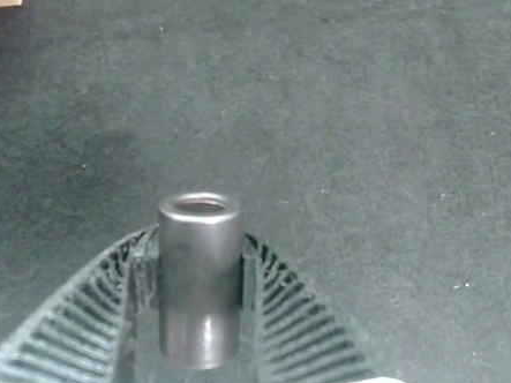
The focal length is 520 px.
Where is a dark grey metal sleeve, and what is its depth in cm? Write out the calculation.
Pixel: (200, 293)
Endpoints: (159, 280), (241, 280)
Apparent size = 241 - 159 = 82 px
Actual size: about 1.9 cm
Distance from the camera = focal length * actual size / apparent size = 520 * 1.9 / 82 = 12.0 cm
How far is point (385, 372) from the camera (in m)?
0.086
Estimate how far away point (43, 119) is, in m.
0.208
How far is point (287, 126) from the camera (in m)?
0.204
